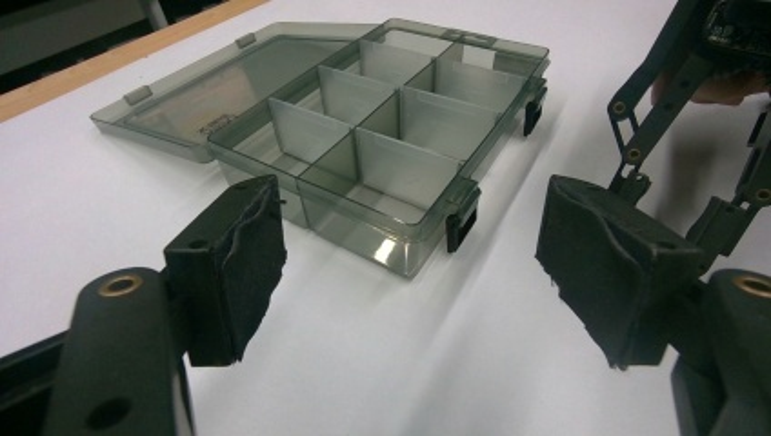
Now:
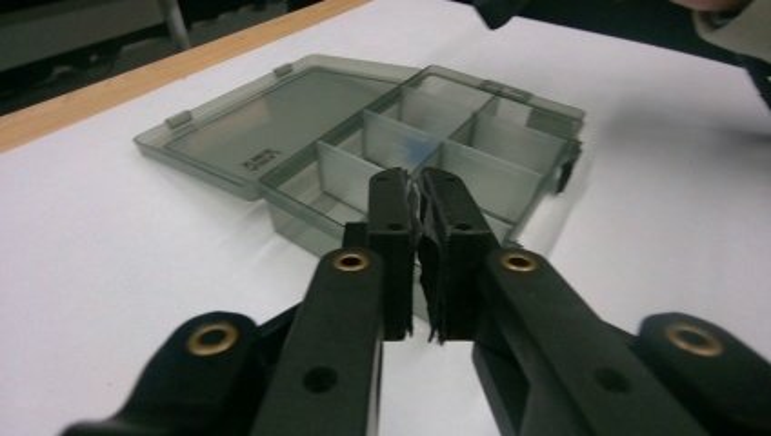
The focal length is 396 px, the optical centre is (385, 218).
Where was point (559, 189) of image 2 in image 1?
[527, 131]
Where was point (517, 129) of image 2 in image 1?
[478, 72]
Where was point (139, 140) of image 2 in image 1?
[96, 117]
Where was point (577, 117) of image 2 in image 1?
[540, 56]
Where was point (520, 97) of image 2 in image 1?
[484, 42]
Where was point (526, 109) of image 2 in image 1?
[491, 53]
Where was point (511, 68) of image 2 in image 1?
[483, 20]
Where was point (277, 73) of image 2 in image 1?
[239, 44]
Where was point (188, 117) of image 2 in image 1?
[147, 92]
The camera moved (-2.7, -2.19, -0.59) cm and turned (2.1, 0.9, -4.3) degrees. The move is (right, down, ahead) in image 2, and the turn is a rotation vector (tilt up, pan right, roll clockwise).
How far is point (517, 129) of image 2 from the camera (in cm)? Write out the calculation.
Same point in image 1: (478, 72)
Lens distortion: small
Without the rotation = (478, 72) rotated by (-2.1, -0.9, 4.3) degrees = (480, 96)
Disparity in x = 480 − 517 = -37 px
Pixels from centre = 480 − 385 = 95 px
Depth = (focal length × move right − pixels from centre × move ahead) ÷ disparity = (396 × (-2.7) − 95 × (-0.59)) ÷ (-37) = (-1069.2 − (-56.05)) ÷ (-37) = -1013.15 ÷ (-37) = 27.4 cm
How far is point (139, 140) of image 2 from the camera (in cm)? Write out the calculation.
Same point in image 1: (96, 117)
Lens distortion: small
Without the rotation = (96, 117) rotated by (-2.1, -0.9, 4.3) degrees = (97, 110)
Disparity in x = 97 − 139 = -42 px
Pixels from centre = 97 − 385 = -288 px
Depth = (focal length × move right − pixels from centre × move ahead) ÷ disparity = (396 × (-2.7) − (-288) × (-0.59)) ÷ (-42) = (-1069.2 − 169.92) ÷ (-42) = -1239.12 ÷ (-42) = 29.5 cm
